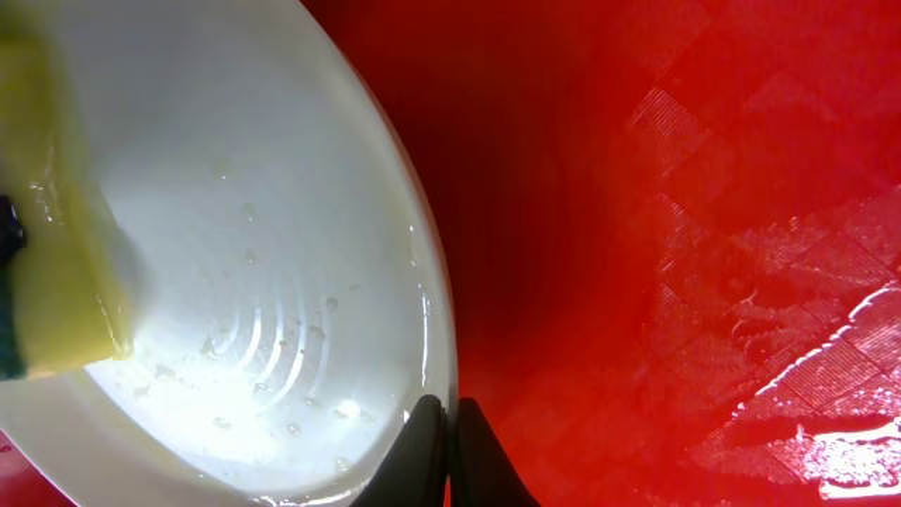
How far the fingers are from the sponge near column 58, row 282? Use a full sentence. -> The distance separating the sponge near column 58, row 282 from the fingertips is 4.9 in.
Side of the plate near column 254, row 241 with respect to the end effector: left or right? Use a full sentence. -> With the gripper as reference, the plate near column 254, row 241 sits to the left.
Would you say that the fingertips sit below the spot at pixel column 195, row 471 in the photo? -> Nope.
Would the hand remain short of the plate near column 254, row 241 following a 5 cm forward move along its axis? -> Nope.
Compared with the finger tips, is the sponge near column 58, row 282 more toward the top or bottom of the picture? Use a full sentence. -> The sponge near column 58, row 282 is closer to the top edge than the finger tips.
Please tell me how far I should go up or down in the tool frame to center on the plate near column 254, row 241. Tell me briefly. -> You'd move 1.0 in up.
